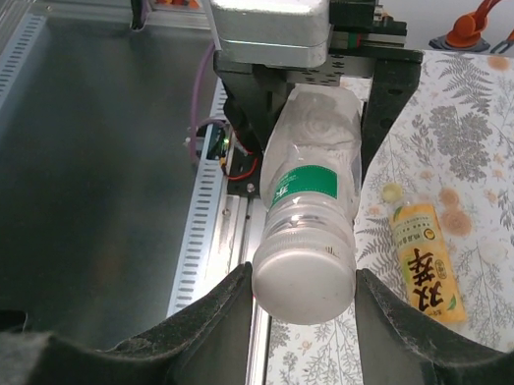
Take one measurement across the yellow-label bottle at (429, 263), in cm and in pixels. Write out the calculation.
Real span ≈ 6.1 cm
Edge pixels: (401, 272), (449, 258)
Apparent span = sqrt((449 - 401)^2 + (272 - 258)^2) = 50 px
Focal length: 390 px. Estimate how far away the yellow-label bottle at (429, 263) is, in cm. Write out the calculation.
Distance from the camera = focal length * real span / apparent span = 390 * 6.1 / 50 = 47.6 cm
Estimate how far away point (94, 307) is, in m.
0.49
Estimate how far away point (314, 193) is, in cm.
16.7
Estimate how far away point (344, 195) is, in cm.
18.0
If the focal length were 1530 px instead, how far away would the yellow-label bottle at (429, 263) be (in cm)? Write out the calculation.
Distance from the camera = focal length * real span / apparent span = 1530 * 6.1 / 50 = 186.7 cm
